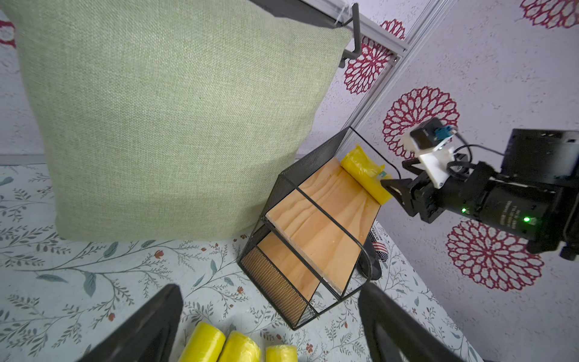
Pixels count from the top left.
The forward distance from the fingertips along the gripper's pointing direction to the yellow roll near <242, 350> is 9.9 centimetres.
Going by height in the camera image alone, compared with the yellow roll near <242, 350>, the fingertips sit higher.
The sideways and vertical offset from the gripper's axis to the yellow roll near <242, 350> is 4.9 centimetres left and 26.0 centimetres down.
